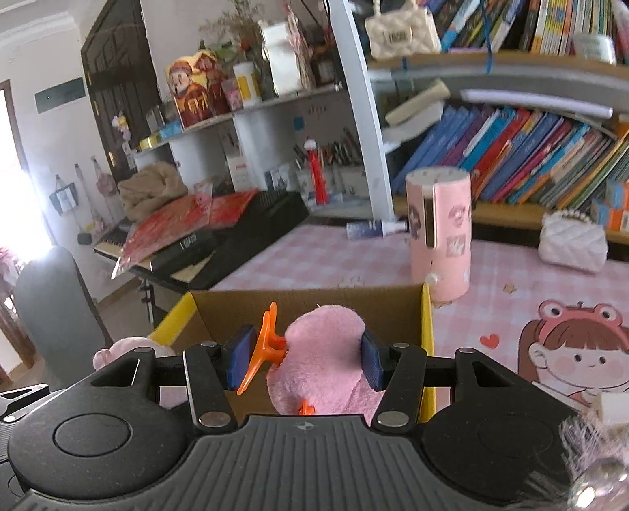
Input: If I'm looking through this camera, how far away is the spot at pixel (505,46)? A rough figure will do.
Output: 0.36 m.
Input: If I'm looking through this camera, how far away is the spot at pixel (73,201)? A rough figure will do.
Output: 1.77 m.
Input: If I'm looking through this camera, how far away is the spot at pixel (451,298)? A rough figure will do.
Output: 0.37 m.
